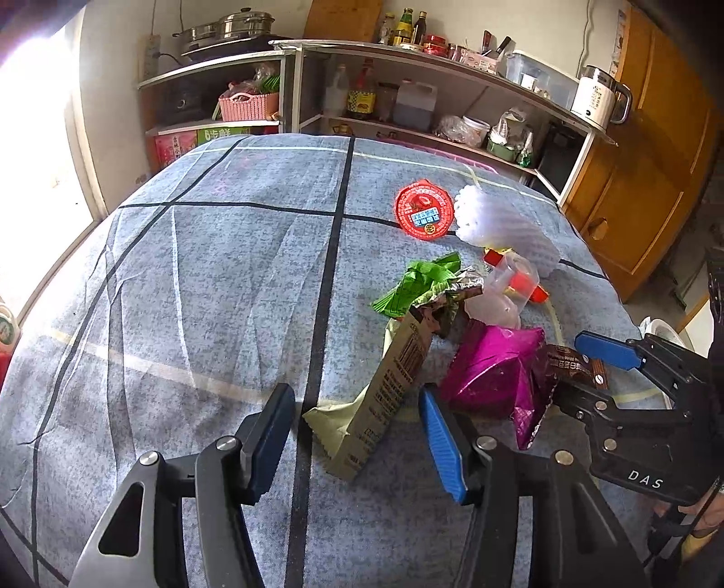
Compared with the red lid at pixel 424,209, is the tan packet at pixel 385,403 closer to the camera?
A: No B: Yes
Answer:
B
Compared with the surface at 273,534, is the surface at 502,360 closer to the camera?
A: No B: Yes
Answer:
A
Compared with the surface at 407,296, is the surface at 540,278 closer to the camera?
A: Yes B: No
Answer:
B
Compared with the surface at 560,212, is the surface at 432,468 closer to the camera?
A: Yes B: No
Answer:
A
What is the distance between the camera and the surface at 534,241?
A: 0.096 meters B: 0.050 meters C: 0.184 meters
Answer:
C
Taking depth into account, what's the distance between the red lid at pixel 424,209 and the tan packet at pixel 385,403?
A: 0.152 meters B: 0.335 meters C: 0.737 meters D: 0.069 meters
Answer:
A
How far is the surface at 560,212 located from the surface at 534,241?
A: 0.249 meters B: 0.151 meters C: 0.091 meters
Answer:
A
